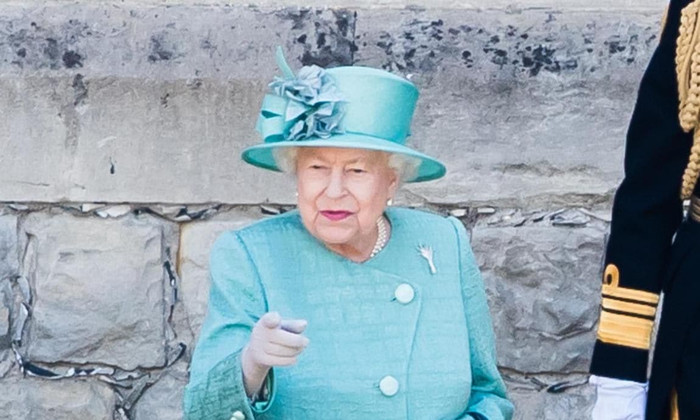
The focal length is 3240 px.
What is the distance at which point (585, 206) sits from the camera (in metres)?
8.04

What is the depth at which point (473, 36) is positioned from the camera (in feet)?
25.9

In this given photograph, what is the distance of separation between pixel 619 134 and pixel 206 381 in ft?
7.86

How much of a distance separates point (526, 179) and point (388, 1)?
56cm

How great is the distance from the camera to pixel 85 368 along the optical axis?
805 centimetres

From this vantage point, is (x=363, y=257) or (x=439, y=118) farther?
(x=439, y=118)

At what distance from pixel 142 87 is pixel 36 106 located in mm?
261

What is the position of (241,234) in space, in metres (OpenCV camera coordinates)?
(-0.21, 0.05, 6.17)

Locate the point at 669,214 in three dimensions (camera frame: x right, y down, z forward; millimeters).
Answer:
(544, 8, 5520)

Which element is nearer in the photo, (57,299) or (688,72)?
(688,72)

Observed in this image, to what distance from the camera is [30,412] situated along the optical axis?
26.4 ft

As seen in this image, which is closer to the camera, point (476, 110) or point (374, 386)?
point (374, 386)

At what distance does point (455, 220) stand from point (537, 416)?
1.75m

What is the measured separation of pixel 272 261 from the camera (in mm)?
6121

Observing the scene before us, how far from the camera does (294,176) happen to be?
20.6 ft

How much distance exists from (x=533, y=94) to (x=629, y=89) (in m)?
0.24

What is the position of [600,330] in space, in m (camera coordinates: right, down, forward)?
(0.43, 0.21, 5.62)

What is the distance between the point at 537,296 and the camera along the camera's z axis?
8.02 metres

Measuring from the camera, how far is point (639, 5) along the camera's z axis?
8055 millimetres

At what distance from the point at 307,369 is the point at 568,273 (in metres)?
2.15

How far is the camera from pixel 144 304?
794 cm
